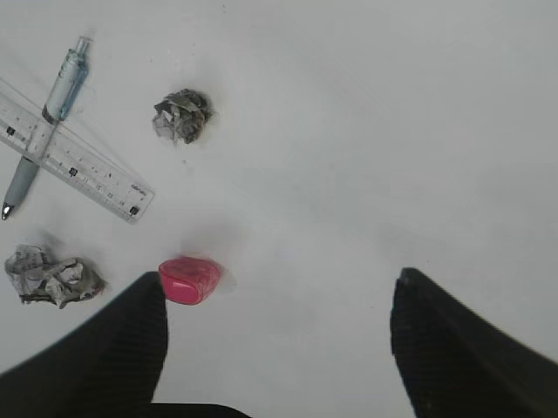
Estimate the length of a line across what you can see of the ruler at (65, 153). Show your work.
True size ~ 3.1 cm
Edge pixels: (51, 173), (78, 137)
Apparent size = sqrt((78 - 51)**2 + (173 - 137)**2) = 45 px
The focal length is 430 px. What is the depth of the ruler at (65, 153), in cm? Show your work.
Depth = focal length * true size / apparent size = 430 * 3.1 / 45 = 29.6 cm
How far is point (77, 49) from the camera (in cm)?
29.6
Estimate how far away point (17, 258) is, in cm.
30.3
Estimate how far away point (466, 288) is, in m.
0.293
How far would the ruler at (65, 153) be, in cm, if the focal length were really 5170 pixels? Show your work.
Depth = focal length * true size / apparent size = 5170 * 3.1 / 45 = 356.2 cm
